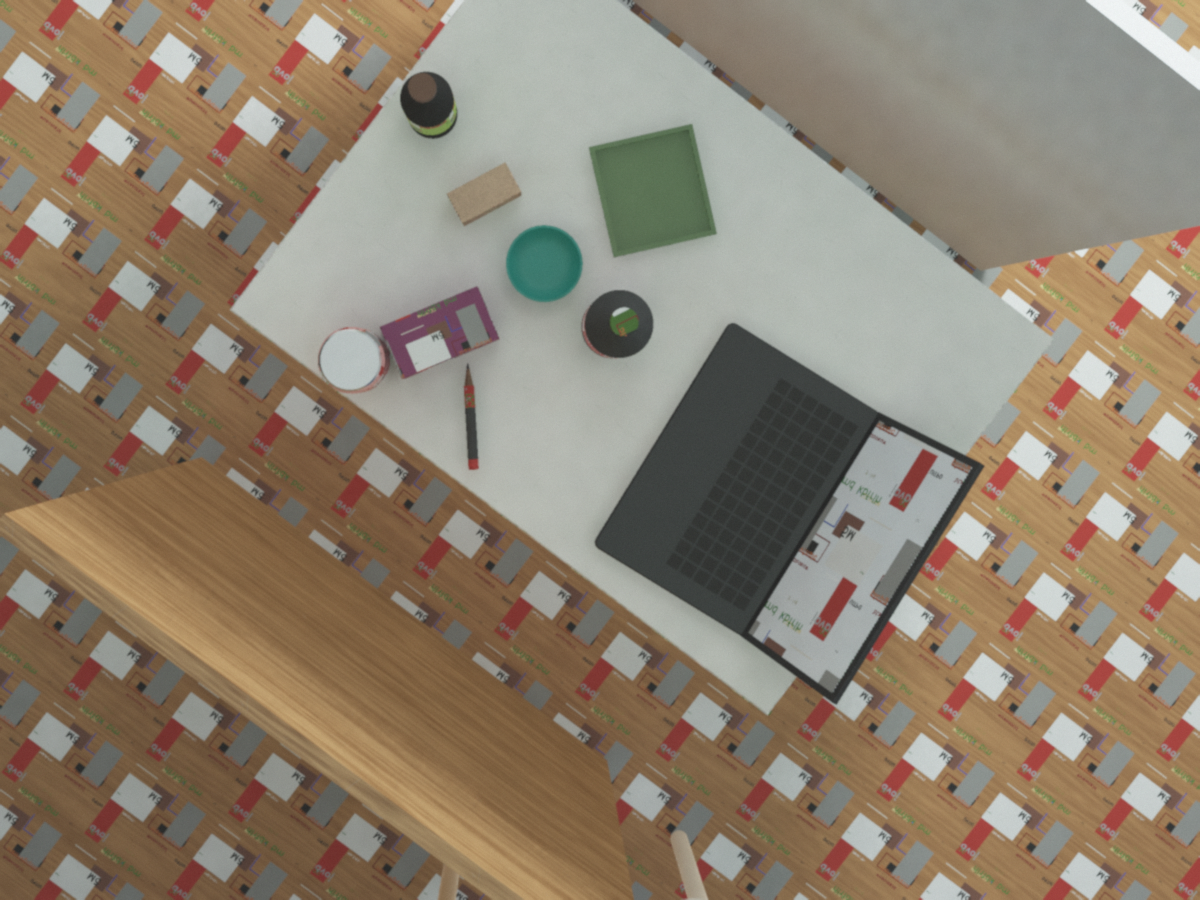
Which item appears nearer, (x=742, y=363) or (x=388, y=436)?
(x=742, y=363)

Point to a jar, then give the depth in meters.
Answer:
(353, 360), 2.273 meters

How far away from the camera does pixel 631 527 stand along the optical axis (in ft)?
7.84

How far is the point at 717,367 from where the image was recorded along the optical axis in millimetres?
2385

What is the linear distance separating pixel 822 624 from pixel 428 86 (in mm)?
761

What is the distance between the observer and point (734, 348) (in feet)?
7.83

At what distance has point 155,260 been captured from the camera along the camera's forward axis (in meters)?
3.23

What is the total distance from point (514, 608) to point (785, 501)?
97.3 cm

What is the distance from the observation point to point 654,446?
7.833 feet

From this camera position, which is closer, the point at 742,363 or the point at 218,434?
the point at 742,363

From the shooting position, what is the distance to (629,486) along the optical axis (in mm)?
2389

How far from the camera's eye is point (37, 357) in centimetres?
322.8

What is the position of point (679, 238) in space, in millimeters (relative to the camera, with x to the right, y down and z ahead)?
(95, -254, 2378)

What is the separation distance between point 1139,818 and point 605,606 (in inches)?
38.07

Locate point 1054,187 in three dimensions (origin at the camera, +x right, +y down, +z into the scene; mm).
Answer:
(569, -329, 2480)

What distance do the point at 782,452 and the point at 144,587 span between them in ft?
2.52

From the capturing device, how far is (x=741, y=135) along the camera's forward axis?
2386 millimetres

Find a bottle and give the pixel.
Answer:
(429, 104)

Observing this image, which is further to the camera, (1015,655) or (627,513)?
(1015,655)
